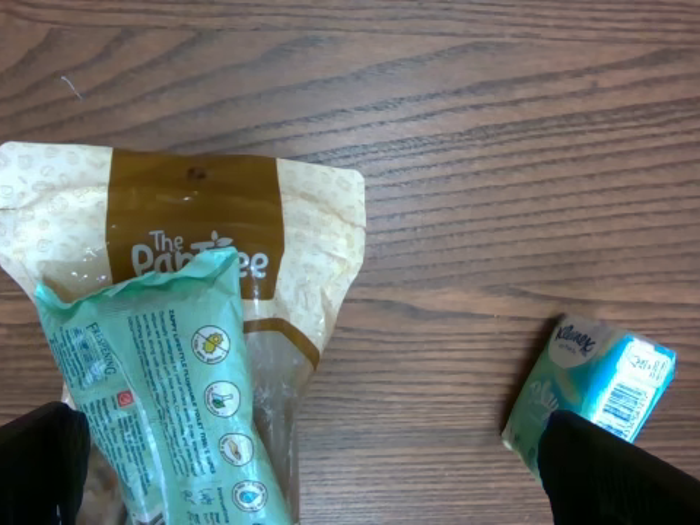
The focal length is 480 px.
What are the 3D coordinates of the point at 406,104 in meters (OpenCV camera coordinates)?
(0.026, -0.076, 0.229)

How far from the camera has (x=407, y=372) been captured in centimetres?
24.1

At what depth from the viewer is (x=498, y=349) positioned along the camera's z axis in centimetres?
24.9

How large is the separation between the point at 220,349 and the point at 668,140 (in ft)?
0.806

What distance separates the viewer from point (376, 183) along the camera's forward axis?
230 mm

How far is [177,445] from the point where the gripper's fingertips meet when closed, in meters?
0.089

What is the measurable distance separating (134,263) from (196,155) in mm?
56

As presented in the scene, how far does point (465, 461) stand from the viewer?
0.251 meters

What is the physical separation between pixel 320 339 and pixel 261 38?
140mm

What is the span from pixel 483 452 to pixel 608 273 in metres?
0.113

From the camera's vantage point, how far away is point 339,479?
0.240 metres

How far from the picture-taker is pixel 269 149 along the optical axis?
220mm

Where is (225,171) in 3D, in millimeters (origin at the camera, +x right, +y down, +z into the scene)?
(-53, -39, 199)

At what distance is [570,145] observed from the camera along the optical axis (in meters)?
0.246

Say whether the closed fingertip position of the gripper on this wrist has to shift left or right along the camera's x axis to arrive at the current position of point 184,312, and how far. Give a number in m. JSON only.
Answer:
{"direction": "left", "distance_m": 0.045}

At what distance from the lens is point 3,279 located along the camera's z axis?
20.4cm

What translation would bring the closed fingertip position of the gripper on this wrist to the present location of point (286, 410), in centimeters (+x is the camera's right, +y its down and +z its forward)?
(-1.8, 2.9, 10.5)

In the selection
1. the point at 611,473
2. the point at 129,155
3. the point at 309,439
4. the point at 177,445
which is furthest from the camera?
the point at 309,439

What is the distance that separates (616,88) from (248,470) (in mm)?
246

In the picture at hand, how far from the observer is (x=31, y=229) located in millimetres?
170

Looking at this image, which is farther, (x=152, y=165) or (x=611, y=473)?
(x=152, y=165)

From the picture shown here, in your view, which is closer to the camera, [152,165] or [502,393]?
[152,165]

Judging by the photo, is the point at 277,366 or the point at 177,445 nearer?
the point at 177,445

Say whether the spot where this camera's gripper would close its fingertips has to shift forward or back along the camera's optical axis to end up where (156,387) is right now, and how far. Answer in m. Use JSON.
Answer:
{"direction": "forward", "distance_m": 0.062}

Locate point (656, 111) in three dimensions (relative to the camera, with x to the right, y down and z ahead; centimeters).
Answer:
(15.5, -7.6, 25.2)

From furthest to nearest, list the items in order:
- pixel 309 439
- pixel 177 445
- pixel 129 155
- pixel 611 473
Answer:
pixel 309 439, pixel 129 155, pixel 177 445, pixel 611 473

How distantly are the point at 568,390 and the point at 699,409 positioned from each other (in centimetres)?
11.2
